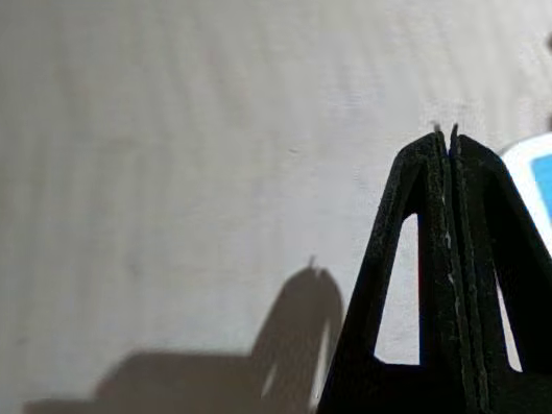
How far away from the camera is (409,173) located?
11.0cm

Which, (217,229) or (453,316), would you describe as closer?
(453,316)

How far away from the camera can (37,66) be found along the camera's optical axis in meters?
0.255

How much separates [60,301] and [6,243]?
0.086ft

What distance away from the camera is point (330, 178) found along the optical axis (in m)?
0.249

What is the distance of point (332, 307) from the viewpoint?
0.238 metres

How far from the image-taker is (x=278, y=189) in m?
0.248

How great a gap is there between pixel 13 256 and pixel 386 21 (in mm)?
162

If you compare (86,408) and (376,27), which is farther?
(376,27)

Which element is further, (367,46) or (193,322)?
(367,46)

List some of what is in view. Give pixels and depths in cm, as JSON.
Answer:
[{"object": "tabletop", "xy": [156, 112], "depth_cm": 25.3}]

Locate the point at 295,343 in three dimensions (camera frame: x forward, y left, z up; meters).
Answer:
(0.234, -0.007, -0.047)

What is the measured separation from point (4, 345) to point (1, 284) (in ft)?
0.064

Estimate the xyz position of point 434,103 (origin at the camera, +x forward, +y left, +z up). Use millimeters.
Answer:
(261, -63, 41)

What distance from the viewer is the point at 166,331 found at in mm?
233

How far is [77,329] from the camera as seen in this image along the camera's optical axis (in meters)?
0.231

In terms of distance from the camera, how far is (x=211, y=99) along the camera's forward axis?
256 mm

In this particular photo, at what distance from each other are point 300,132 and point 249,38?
4.4 centimetres
